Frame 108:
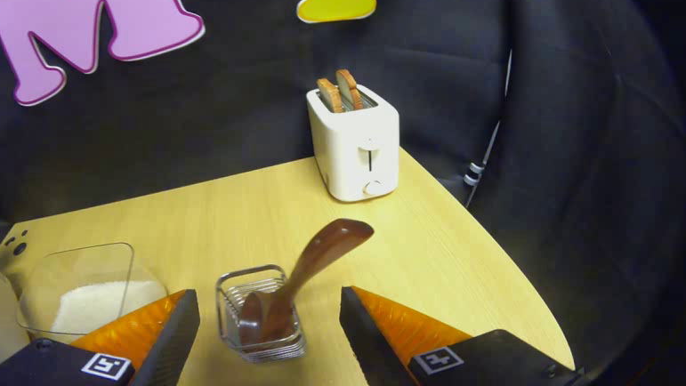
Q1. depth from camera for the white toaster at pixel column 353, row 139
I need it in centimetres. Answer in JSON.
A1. {"value_cm": 43.3}

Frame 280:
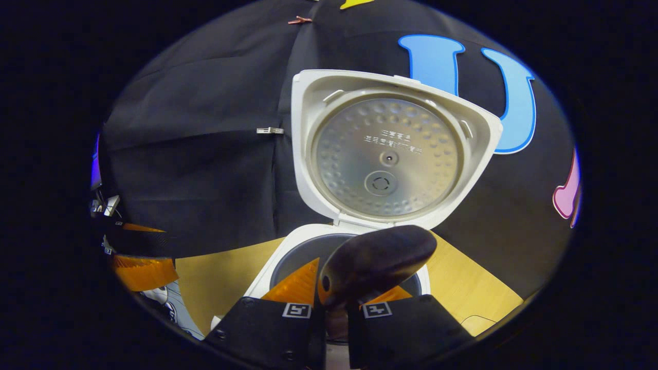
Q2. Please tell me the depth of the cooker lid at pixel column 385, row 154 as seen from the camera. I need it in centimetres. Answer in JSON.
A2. {"value_cm": 16.8}

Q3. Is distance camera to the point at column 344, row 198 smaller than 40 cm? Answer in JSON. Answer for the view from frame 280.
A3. {"value": true}

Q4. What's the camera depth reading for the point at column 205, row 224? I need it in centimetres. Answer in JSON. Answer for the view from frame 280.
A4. {"value_cm": 52.2}

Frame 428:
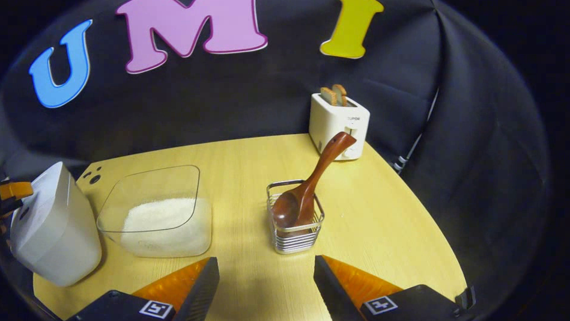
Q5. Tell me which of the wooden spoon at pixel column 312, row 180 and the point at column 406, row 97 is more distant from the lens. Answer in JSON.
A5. {"value": "point at column 406, row 97"}

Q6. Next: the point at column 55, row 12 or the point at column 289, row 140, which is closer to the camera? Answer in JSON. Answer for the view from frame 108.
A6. {"value": "point at column 55, row 12"}

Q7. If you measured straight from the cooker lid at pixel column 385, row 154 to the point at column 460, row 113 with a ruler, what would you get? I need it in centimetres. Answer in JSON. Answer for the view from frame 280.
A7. {"value_cm": 10.0}

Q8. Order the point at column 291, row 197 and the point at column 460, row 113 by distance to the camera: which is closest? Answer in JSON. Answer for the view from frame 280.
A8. {"value": "point at column 460, row 113"}

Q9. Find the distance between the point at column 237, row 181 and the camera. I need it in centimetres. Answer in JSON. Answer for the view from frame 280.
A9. {"value_cm": 60.7}

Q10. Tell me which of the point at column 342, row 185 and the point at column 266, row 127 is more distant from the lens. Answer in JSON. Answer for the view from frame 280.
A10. {"value": "point at column 266, row 127"}

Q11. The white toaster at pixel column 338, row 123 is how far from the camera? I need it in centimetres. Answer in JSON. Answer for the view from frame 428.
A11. {"value_cm": 48.1}

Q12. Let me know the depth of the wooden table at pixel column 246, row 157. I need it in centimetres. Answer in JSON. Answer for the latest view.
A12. {"value_cm": 56.4}

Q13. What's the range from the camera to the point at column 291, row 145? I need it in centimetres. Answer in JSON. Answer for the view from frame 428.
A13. {"value_cm": 62.9}

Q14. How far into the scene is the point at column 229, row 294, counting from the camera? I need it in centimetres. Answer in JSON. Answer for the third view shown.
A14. {"value_cm": 22.4}

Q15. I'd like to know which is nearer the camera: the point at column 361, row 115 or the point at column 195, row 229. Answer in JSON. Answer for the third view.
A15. {"value": "point at column 195, row 229"}

